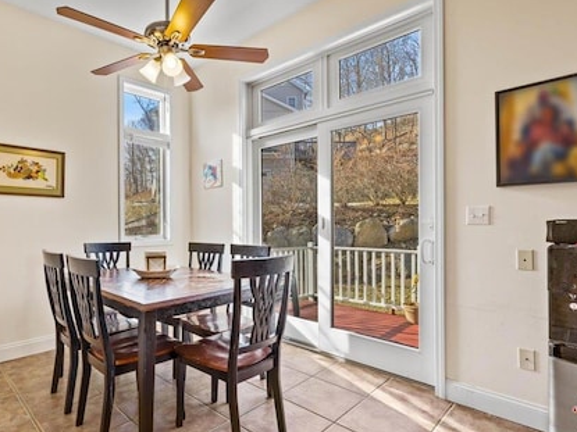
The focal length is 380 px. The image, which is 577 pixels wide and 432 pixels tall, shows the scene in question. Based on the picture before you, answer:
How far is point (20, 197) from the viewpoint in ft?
9.60

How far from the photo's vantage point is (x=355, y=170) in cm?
322

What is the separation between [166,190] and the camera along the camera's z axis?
426 centimetres

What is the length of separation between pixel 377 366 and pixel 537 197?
1.57 meters

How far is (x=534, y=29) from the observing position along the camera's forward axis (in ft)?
7.76

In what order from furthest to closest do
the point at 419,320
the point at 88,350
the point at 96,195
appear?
the point at 96,195, the point at 419,320, the point at 88,350

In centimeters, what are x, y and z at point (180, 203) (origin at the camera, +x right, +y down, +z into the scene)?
(-130, -15, 432)

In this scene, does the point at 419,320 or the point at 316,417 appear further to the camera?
the point at 419,320

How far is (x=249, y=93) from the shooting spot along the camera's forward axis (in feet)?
13.0

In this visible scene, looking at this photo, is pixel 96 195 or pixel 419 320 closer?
pixel 419 320

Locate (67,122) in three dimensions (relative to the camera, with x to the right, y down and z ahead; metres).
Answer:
(-2.07, -0.88, 3.25)

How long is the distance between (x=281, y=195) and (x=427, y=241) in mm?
1480

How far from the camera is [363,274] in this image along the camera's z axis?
3272 millimetres

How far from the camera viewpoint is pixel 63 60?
10.6 feet

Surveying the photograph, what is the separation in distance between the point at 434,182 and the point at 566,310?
41.3 inches

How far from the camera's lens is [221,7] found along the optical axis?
3266mm

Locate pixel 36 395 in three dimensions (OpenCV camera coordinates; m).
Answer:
(-1.67, 1.20, 2.25)

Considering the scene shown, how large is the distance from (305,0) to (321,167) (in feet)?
4.64

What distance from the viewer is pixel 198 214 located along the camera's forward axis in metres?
4.35

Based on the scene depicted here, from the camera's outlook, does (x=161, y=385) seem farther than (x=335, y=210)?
No

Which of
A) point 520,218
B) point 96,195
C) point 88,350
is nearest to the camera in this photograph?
point 88,350

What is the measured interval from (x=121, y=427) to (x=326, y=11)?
11.1 ft

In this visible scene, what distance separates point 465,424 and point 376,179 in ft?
5.60
